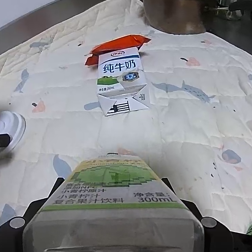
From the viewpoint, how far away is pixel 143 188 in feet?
0.304

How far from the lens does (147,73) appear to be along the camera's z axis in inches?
13.35

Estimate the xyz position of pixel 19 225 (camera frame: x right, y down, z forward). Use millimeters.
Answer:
(-44, 42, 73)

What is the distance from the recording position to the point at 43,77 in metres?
0.393

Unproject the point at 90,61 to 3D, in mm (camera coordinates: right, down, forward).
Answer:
(-62, -117, 366)

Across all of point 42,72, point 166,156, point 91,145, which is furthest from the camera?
point 42,72

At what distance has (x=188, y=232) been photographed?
0.069 meters

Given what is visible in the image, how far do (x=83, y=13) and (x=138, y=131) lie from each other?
0.382 metres

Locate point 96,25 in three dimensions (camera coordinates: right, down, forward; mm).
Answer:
(-71, -257, 496)

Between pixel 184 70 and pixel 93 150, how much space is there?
0.197 m

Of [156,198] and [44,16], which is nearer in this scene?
[156,198]

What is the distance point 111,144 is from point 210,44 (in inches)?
11.74

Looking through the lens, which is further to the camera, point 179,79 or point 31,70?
point 31,70

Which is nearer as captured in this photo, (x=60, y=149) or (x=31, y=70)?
(x=60, y=149)

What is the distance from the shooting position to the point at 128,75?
0.270 meters

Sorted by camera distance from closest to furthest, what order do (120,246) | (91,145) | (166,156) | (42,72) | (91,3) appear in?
(120,246) < (166,156) < (91,145) < (42,72) < (91,3)

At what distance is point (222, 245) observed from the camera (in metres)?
0.065

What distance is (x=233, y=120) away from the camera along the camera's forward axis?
0.807ft

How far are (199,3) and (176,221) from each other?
42.7 cm

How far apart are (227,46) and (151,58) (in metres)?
0.164

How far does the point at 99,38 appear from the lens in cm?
47.2

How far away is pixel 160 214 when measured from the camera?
75mm

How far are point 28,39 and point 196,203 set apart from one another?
0.463 metres
